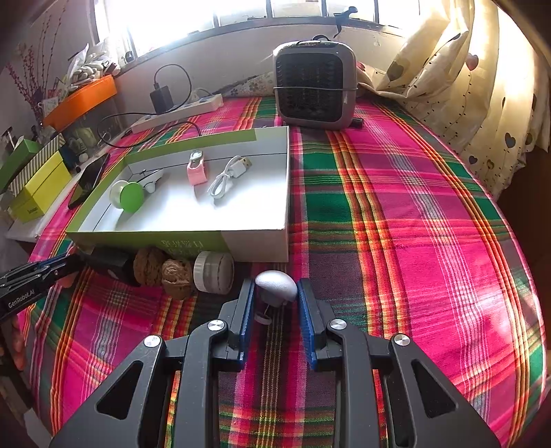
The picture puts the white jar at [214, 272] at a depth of 5 in.
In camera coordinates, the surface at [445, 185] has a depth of 7 in.
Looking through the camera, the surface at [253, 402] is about 4 in away.
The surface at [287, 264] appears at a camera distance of 6 in.
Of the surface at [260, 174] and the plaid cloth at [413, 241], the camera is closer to the plaid cloth at [413, 241].
